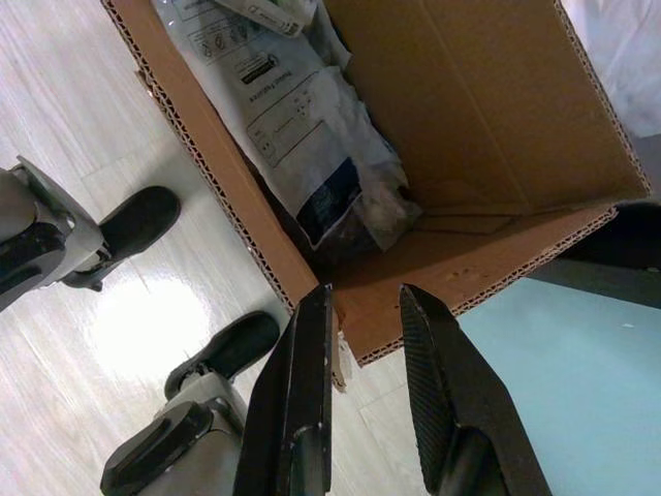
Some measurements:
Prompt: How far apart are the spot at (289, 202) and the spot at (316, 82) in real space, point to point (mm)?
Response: 147 mm

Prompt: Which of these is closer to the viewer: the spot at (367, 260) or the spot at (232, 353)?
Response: the spot at (367, 260)

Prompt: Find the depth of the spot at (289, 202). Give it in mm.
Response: 413 mm

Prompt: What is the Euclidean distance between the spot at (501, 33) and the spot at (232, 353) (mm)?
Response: 492 mm

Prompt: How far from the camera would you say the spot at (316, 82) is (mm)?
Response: 463 mm

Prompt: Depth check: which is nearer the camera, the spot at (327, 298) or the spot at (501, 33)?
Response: the spot at (327, 298)

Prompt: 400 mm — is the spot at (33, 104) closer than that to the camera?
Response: no

